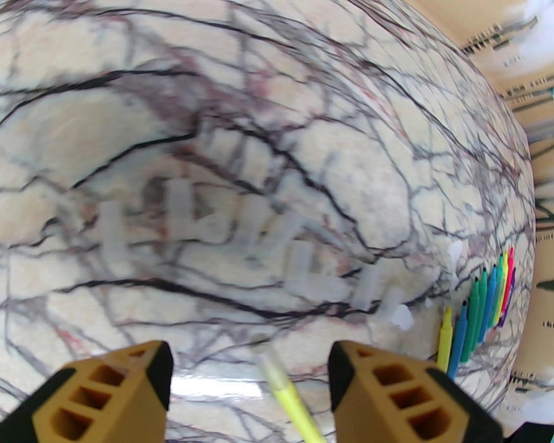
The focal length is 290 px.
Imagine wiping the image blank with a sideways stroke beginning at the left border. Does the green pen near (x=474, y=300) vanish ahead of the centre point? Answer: No.
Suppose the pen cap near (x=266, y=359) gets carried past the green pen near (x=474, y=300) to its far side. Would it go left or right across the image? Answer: Right.
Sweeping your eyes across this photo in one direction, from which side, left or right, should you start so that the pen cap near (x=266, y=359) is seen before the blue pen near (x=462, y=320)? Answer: Left.
